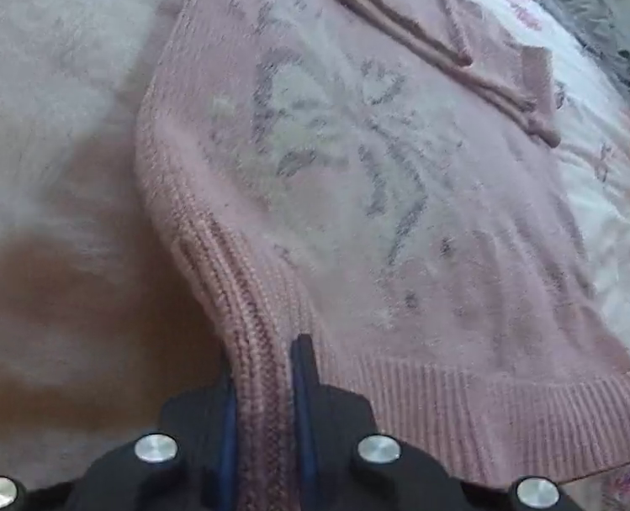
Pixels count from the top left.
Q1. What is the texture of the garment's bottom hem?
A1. The bottom hem has a ribbed knit texture.

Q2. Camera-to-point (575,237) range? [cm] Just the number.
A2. 45.8

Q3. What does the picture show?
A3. A black gripper holds the ribbed edge of a pink knit garment lying on light-colored fabric.

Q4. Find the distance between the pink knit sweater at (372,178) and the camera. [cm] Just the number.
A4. 30.0

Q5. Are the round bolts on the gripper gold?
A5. No, the round bolts on the gripper are silver.

